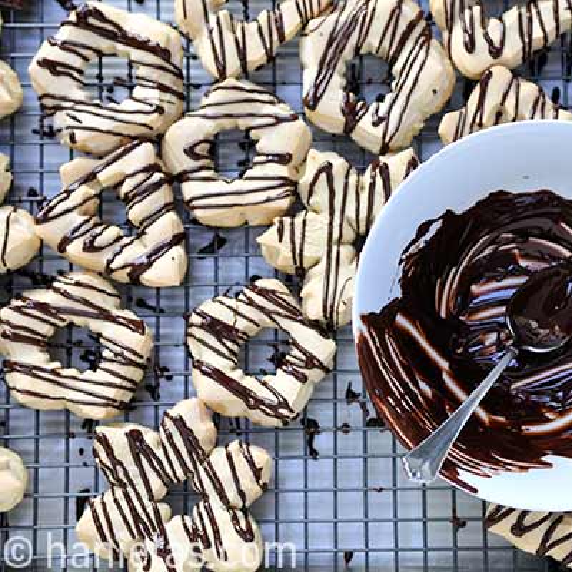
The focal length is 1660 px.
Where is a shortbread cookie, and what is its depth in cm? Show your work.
Position in the image: (332, 229)
Opposite edges: (303, 312), (378, 158)
Size in pixels = sqrt((378 - 303)**2 + (312 - 158)**2) = 171 px
True size ~ 6.6 cm
Distance = focal length * true size / size in pixels = 1660 * 6.6 / 171 = 64.1 cm
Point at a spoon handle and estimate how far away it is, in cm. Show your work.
Position in the image: (449, 429)
Opposite edges: (409, 479), (514, 349)
Size in pixels = sqrt((514 - 409)**2 + (479 - 349)**2) = 167 px
True size ~ 5.9 cm
Distance = focal length * true size / size in pixels = 1660 * 5.9 / 167 = 58.6 cm
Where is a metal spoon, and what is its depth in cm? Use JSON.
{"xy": [531, 333], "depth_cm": 59.8}
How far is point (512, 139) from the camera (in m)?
0.582
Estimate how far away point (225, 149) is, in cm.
66.7
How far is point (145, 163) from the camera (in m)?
0.651
